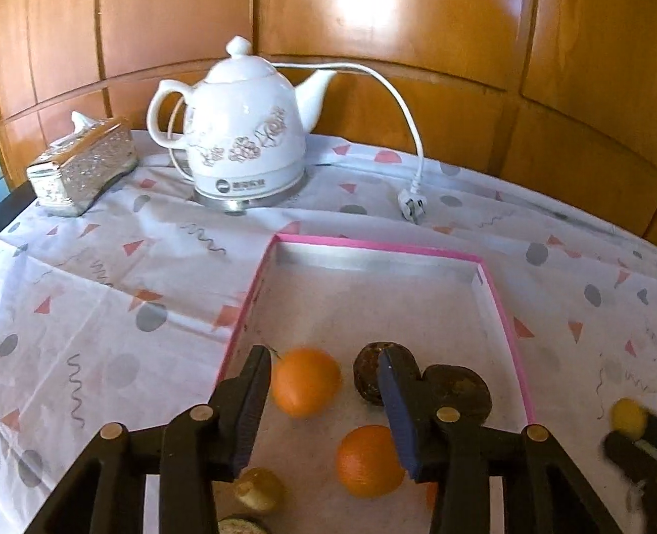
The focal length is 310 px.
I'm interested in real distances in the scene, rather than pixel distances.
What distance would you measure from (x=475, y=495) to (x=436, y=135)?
449 mm

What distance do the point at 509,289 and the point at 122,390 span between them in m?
0.340

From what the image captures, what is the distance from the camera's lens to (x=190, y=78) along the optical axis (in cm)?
42.2

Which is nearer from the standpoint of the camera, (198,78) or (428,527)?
(428,527)

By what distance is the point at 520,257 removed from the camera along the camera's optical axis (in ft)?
0.975

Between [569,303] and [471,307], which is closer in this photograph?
[471,307]

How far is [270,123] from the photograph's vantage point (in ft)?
0.959

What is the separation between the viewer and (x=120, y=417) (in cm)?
15.4

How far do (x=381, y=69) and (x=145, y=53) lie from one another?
0.422 meters

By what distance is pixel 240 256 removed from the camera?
0.276 m

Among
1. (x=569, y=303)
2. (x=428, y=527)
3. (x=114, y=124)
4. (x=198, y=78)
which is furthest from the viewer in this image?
(x=198, y=78)

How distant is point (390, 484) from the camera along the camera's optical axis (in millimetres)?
121

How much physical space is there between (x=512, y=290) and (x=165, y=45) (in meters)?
0.627

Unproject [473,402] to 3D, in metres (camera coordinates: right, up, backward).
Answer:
(0.083, -0.077, -0.152)

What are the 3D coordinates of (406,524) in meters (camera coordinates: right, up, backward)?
(0.043, -0.138, -0.121)

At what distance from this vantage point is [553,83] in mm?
293

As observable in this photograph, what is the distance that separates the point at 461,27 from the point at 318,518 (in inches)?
20.12

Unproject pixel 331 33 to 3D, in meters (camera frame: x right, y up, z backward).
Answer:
(0.006, 0.323, -0.341)

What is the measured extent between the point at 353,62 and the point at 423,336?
0.372m

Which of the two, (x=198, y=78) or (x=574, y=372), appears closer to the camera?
(x=574, y=372)

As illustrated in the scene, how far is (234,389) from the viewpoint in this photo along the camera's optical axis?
85 millimetres

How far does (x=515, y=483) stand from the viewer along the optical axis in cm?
5.3

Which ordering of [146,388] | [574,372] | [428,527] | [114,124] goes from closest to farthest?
[428,527]
[146,388]
[574,372]
[114,124]
